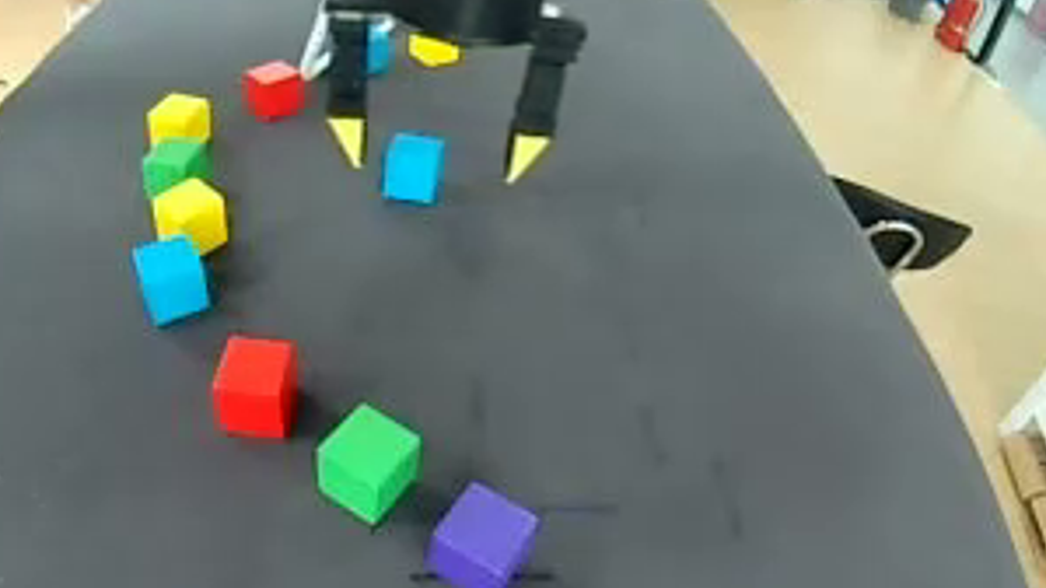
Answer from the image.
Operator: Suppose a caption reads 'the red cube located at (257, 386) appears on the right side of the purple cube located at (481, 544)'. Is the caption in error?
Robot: yes
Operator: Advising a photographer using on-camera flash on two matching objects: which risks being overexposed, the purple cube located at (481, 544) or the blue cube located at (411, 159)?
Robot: the purple cube
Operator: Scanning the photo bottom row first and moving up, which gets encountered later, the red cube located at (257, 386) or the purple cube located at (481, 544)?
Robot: the red cube
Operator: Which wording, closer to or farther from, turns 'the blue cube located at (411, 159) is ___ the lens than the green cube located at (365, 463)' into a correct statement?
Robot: farther from
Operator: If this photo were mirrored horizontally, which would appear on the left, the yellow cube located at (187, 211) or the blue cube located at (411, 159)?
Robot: the blue cube
